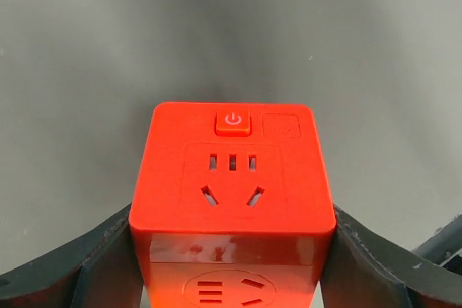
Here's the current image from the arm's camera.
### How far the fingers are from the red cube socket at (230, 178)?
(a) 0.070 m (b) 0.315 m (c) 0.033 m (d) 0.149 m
(c)

